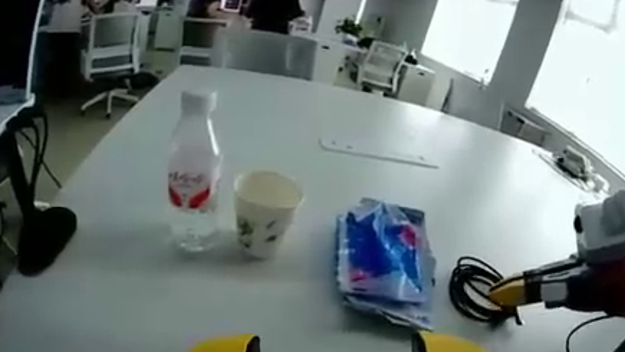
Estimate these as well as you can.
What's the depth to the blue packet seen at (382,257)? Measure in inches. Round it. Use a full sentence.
The camera sees the blue packet seen at (382,257) at a depth of 13 in.
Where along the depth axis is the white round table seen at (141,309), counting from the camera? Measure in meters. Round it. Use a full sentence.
The distance from the camera to the white round table seen at (141,309) is 0.23 m.
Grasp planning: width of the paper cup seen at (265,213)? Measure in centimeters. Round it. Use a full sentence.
The width of the paper cup seen at (265,213) is 6 cm.
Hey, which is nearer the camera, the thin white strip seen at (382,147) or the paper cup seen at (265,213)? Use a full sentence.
Between the paper cup seen at (265,213) and the thin white strip seen at (382,147), the nearer to the camera turns out to be the paper cup.
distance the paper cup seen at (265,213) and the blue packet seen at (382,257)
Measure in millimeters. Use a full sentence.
The blue packet seen at (382,257) lies at a distance from the paper cup seen at (265,213) of about 131 mm.
